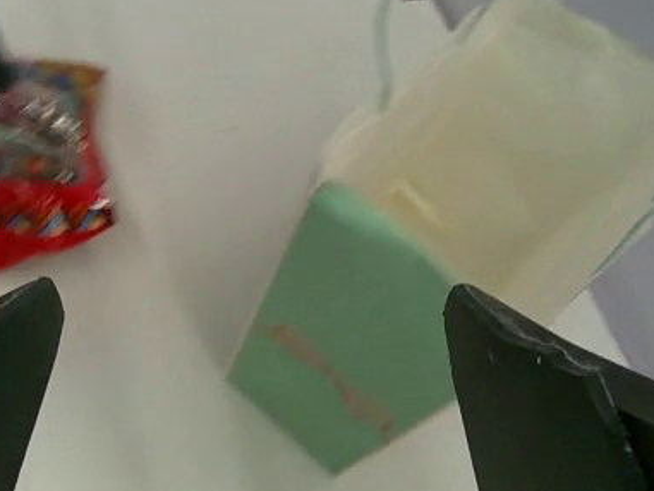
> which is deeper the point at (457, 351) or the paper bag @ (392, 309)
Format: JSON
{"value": "paper bag @ (392, 309)"}
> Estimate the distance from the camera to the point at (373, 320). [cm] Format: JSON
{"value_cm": 31.0}
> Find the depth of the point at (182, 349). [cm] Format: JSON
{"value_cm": 50.1}
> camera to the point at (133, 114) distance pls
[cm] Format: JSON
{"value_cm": 58.2}
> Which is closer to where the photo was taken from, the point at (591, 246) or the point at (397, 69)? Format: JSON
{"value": "point at (591, 246)"}
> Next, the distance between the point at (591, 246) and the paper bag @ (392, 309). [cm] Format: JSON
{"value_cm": 10.9}
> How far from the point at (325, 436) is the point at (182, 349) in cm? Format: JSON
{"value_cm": 12.9}
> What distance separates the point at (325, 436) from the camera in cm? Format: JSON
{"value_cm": 44.8}
